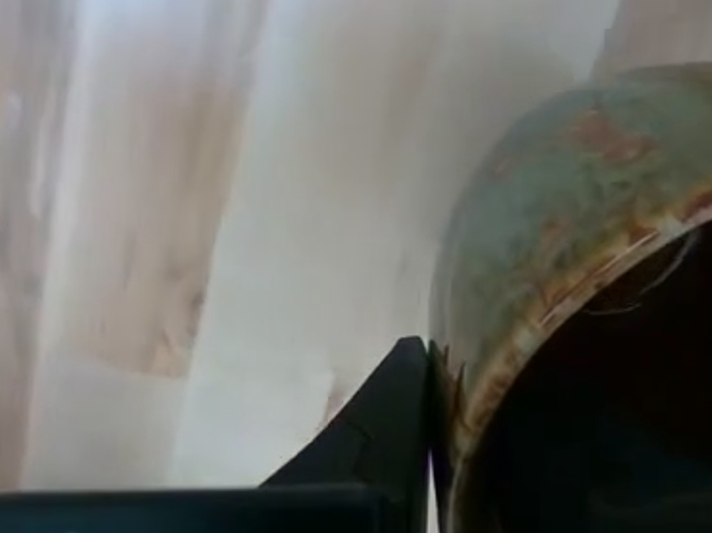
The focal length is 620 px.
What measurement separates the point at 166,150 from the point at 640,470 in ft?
0.484

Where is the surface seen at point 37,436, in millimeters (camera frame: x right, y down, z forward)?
(-100, 54, 203)

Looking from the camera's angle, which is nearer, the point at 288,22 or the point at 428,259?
the point at 288,22

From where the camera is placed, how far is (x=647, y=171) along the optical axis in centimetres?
7.9

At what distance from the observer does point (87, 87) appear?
0.543ft

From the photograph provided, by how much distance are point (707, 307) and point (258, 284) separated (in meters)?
0.125

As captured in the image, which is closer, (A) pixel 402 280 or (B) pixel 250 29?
(B) pixel 250 29

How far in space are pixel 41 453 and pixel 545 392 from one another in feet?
0.597

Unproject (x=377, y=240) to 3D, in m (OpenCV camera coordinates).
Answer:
(0.007, -0.008, 0.185)

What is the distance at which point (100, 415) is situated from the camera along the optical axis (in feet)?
0.660

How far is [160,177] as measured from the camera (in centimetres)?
17.5

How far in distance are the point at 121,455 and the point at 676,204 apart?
191mm

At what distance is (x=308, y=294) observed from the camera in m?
0.190

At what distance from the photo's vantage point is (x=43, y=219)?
0.178 meters

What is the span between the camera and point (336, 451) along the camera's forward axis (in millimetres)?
66

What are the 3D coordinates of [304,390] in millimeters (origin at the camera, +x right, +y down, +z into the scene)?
(-16, 40, 202)

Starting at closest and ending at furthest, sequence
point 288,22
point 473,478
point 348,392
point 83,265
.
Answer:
point 473,478 → point 288,22 → point 83,265 → point 348,392

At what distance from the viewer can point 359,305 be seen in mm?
192

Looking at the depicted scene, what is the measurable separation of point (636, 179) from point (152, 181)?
134mm

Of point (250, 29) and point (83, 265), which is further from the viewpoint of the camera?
point (83, 265)

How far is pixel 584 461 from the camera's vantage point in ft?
0.204

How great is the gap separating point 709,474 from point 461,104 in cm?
13.1

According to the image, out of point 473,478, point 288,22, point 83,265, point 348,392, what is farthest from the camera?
point 348,392
